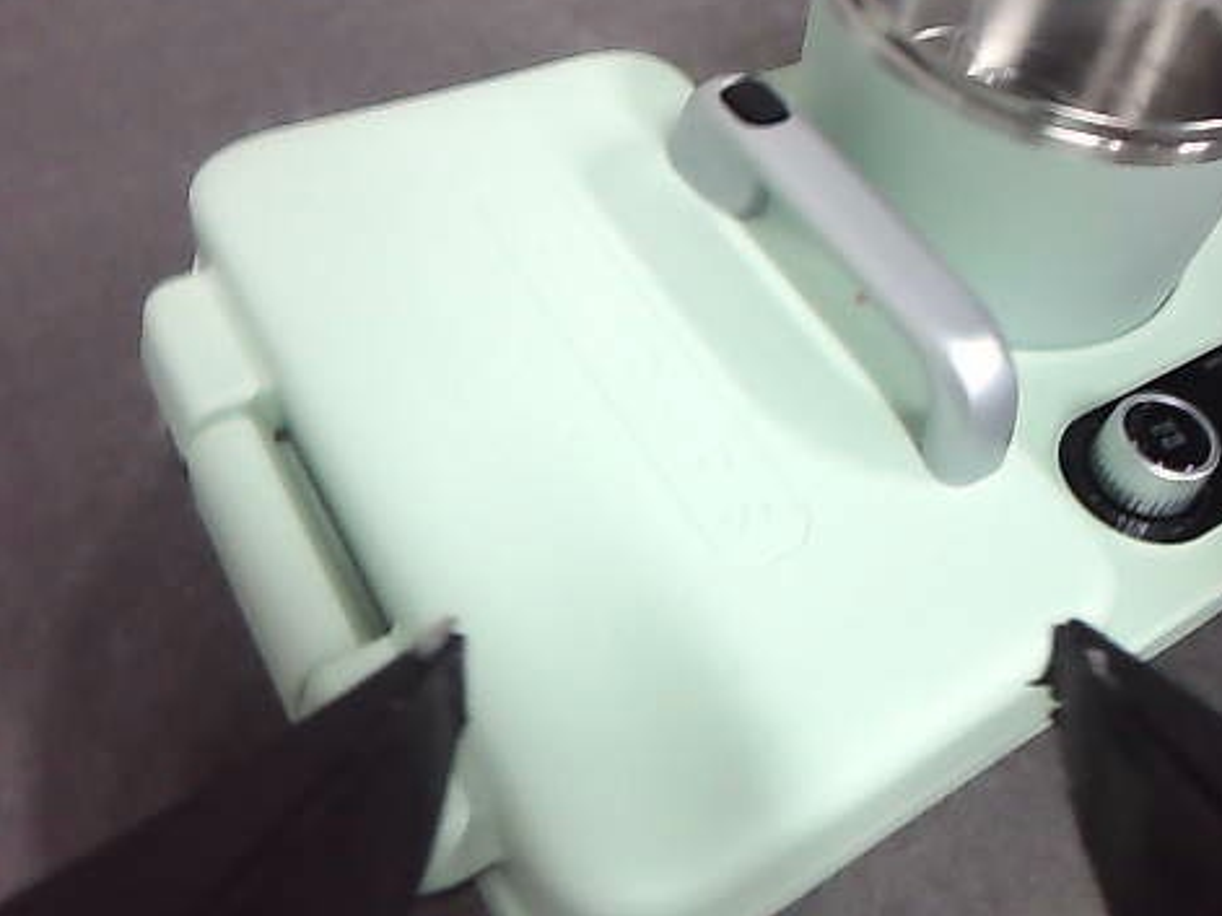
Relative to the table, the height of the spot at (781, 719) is 0.09 m.
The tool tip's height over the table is 0.22 m.
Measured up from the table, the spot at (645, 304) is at 0.09 m.
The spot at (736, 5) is 0.00 m above the table.
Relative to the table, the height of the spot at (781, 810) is 0.09 m.
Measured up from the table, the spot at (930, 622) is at 0.09 m.
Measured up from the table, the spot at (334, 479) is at 0.08 m.
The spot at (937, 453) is 0.10 m above the table.
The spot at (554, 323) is 0.09 m above the table.
